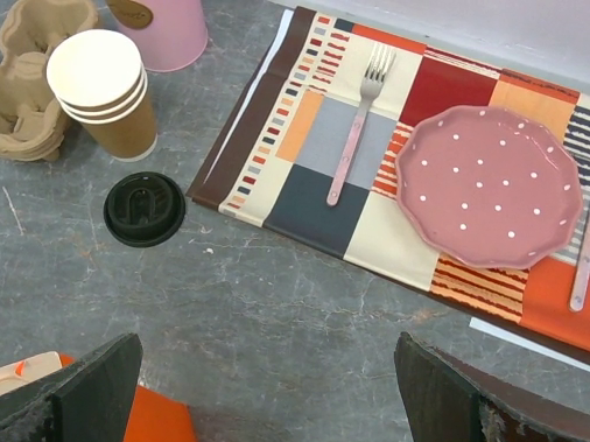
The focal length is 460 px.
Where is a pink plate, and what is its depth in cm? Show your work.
Location: (489, 184)
Edges: (403, 144), (574, 230)
Apparent size = sqrt((574 - 403)^2 + (230 - 144)^2) = 191 px
Real size ≈ 19.5 cm
Depth = focal length * real size / apparent size = 460 * 19.5 / 191 = 47.0 cm
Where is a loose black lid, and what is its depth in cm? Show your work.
Location: (145, 209)
Edges: (115, 238), (173, 180)
Apparent size = sqrt((173 - 115)^2 + (238 - 180)^2) = 82 px
Real size ≈ 8.9 cm
Depth = focal length * real size / apparent size = 460 * 8.9 / 82 = 49.9 cm
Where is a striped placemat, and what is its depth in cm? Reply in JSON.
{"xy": [310, 175], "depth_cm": 51.4}
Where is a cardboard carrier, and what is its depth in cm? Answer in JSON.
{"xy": [25, 82], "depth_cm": 49.9}
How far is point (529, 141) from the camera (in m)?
0.51
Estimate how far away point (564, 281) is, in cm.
46.7
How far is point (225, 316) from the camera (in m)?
0.47
